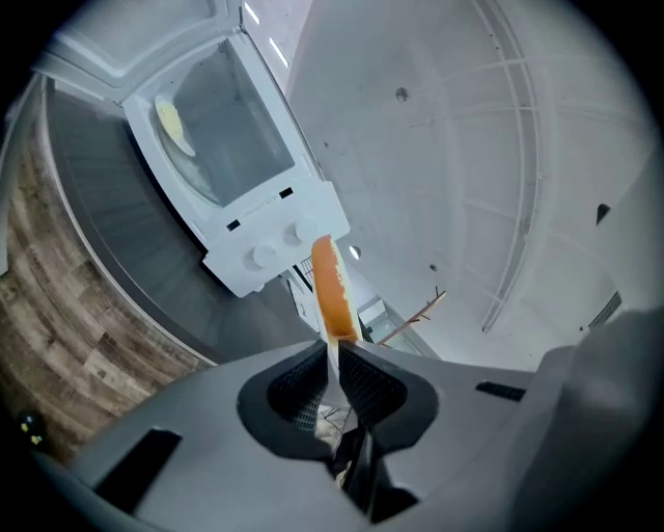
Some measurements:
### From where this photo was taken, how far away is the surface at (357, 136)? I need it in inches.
118.8

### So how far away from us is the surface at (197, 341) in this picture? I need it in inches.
5.5

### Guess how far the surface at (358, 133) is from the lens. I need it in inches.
115.6

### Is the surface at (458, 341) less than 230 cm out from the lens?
Nope

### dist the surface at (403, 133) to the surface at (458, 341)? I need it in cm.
452.0

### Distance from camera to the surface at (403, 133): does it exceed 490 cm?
Nope

